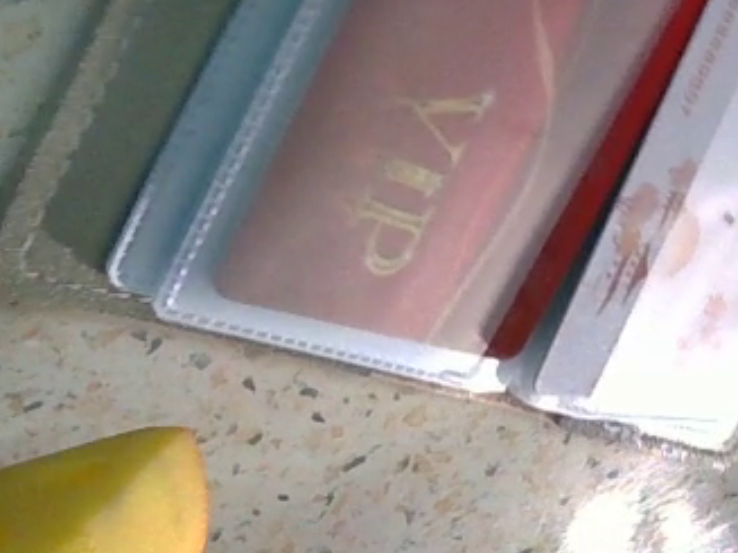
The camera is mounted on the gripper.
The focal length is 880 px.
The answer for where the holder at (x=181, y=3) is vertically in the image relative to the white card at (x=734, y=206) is up.
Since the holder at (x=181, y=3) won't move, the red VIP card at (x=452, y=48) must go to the left in the image to meet it.
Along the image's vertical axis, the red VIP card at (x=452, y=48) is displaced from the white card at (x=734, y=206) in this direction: up.
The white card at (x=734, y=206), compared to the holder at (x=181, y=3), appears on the right side in the image.
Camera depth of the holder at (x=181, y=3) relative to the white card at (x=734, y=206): closer.
